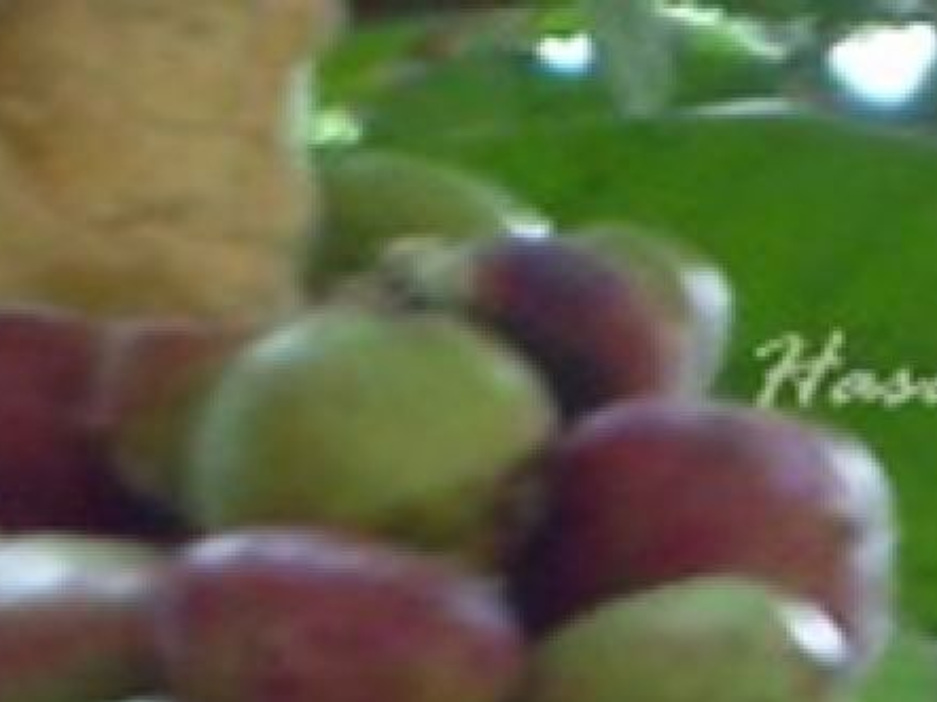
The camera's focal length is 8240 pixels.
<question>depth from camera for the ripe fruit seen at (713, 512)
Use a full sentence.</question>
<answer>The camera sees the ripe fruit seen at (713, 512) at a depth of 0.74 meters.</answer>
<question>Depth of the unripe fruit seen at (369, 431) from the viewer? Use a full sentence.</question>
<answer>The unripe fruit seen at (369, 431) has a depth from the camera of 0.75 meters.</answer>
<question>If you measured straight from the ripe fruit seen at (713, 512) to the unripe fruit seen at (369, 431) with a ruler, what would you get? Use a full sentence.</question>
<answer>From the ripe fruit seen at (713, 512) to the unripe fruit seen at (369, 431) it is 0.03 meters.</answer>
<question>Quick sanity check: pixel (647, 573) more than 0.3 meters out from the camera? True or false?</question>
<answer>True</answer>
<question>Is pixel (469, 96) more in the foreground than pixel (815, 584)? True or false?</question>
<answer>False</answer>
